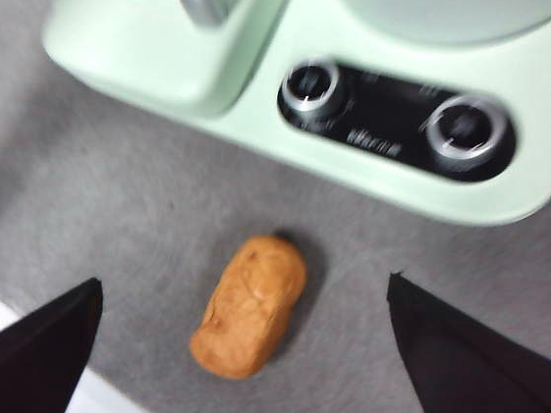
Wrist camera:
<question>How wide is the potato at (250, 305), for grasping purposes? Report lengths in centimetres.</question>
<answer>around 5.3 centimetres</answer>
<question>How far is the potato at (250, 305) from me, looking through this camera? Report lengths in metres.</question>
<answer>around 0.264 metres</answer>
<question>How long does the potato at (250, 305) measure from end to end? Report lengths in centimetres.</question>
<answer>around 9.1 centimetres</answer>
